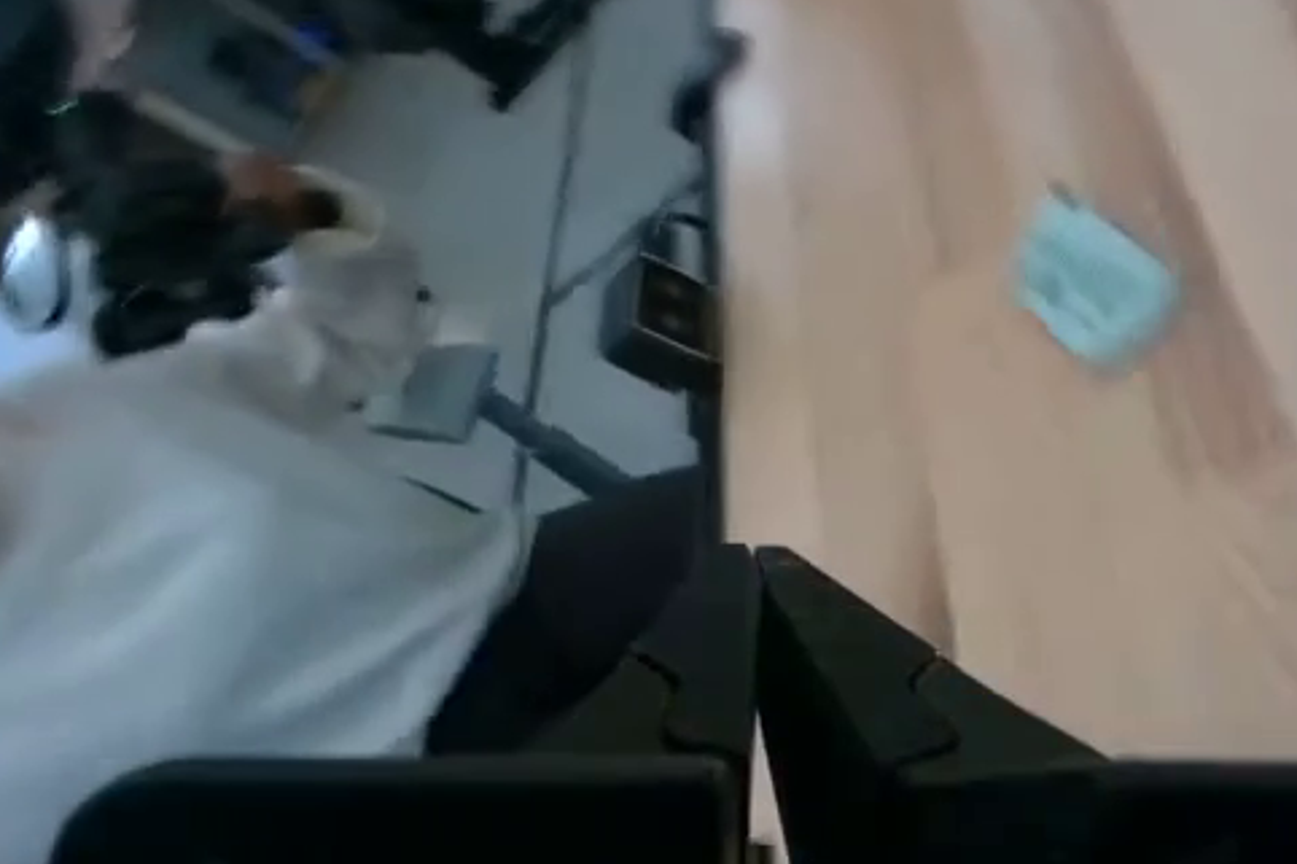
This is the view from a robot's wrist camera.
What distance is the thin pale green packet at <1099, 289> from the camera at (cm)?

Roughly 25 centimetres.

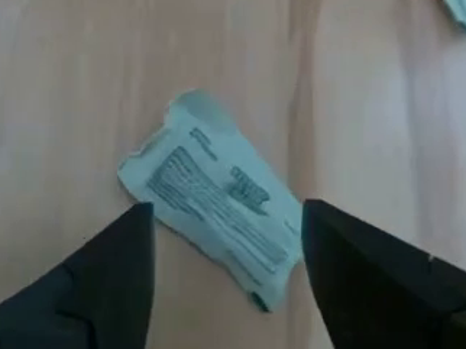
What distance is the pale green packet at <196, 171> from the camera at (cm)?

Roughly 12 centimetres.

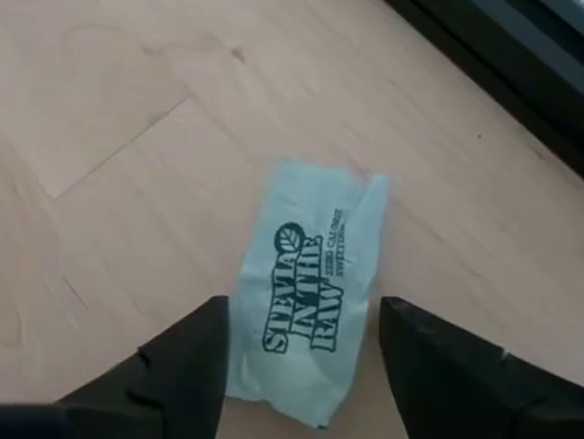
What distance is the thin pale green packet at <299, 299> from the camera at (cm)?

Roughly 10 centimetres.

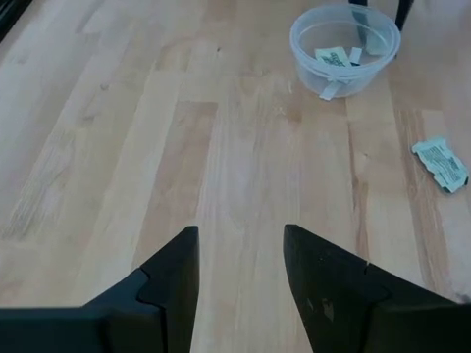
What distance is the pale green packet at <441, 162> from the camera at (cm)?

Roughly 29 centimetres.

